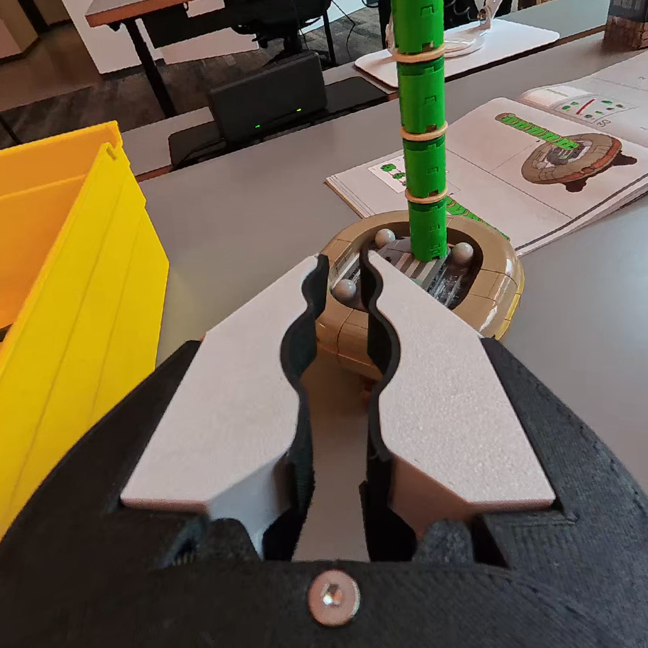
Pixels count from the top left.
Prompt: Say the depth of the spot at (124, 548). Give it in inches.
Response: 2.5

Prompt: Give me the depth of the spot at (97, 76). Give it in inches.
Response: 161.2

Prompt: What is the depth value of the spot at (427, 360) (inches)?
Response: 3.5

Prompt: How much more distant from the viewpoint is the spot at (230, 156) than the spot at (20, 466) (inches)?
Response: 12.6

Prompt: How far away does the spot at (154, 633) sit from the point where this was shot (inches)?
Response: 2.0

